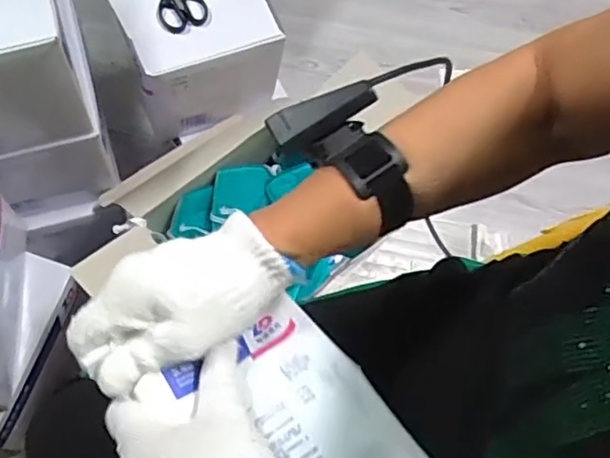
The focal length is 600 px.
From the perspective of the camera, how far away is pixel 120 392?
1.123 feet

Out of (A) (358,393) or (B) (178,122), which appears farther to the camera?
(B) (178,122)

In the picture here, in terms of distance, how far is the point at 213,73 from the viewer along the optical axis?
80.8 centimetres

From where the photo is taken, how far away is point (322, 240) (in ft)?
1.220

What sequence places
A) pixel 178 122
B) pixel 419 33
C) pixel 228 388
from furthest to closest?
pixel 419 33
pixel 178 122
pixel 228 388

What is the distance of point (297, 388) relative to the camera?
37.0 centimetres

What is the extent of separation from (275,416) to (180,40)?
59.3cm

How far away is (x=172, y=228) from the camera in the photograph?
0.770 m

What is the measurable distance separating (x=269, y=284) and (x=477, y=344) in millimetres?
139

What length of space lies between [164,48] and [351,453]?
1.986 feet

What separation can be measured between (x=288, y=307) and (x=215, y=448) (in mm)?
120

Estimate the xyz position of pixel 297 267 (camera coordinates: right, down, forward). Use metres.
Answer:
(-0.006, 0.024, 0.370)

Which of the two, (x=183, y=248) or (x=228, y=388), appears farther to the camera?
(x=183, y=248)

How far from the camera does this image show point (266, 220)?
0.374 metres

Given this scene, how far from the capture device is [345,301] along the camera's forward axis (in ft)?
1.750

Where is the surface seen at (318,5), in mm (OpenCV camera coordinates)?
(23, -485, 1340)

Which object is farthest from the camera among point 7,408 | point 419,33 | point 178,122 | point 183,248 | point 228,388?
point 419,33

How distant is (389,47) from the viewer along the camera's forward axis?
1.334m

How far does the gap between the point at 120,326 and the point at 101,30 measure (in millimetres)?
1014

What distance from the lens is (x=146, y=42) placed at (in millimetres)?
778

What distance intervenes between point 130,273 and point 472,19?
120.4cm

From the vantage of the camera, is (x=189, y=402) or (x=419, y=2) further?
(x=419, y=2)

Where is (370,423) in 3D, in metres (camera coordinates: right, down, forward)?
(0.038, 0.116, 0.367)
